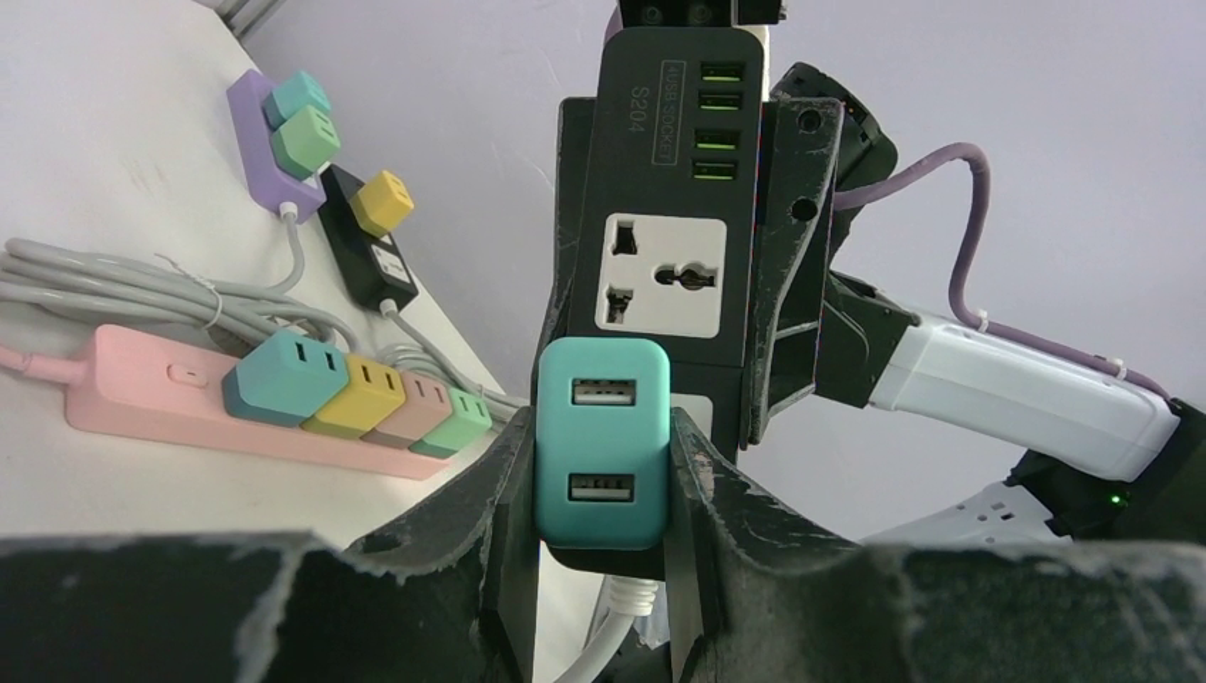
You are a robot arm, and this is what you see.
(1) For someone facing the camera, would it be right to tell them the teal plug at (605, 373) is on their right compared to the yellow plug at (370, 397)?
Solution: No
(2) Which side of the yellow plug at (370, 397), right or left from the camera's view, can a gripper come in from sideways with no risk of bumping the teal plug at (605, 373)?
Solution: Left
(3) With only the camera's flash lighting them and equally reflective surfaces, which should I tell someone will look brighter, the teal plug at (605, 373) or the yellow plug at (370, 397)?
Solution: The teal plug
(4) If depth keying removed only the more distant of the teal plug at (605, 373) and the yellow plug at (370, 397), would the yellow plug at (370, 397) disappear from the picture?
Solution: Yes
